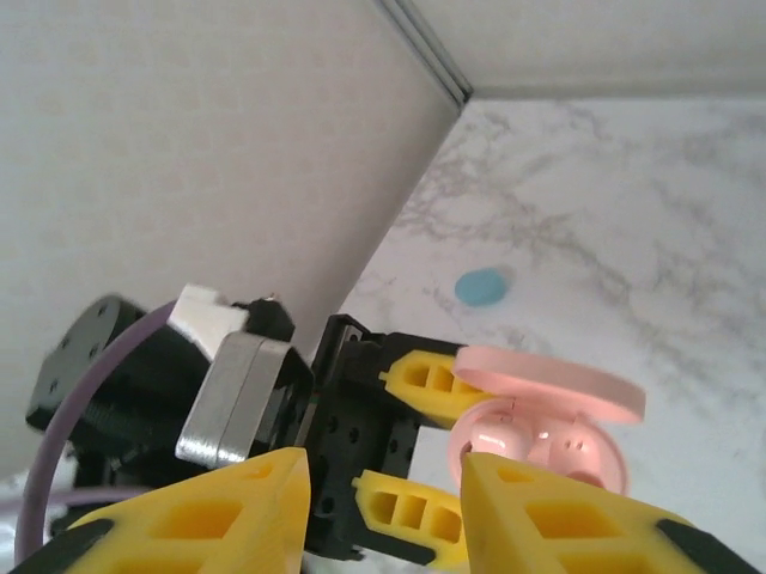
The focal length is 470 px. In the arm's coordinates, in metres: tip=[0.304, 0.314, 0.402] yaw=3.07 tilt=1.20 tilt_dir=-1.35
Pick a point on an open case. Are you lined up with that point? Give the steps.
Open case: pixel (539, 438)
Where the gripper would land if it went straight down: below the image
Error right in the image ≈ 0.003 m
Error up in the image ≈ 0.026 m
Image right, in the arm's axes = (cos(yaw), sin(yaw)) = (cos(3.07), sin(3.07)) = (-0.997, 0.072)
Image up, in the arm's axes = (-sin(yaw), cos(yaw)) = (-0.072, -0.997)
Move = error right * image right + error up * image up = 0.003 * (-0.997, 0.072) + 0.026 * (-0.072, -0.997) = (-0.005, -0.026) m
New position = tip + move = (0.304, 0.314) + (-0.005, -0.026) = (0.299, 0.288) m
Length of the move = sqrt((-0.005)^2 + (-0.026)^2) = 0.026 m
Lined up (within 0.02 m)? 0.026 >= 0.02, so no
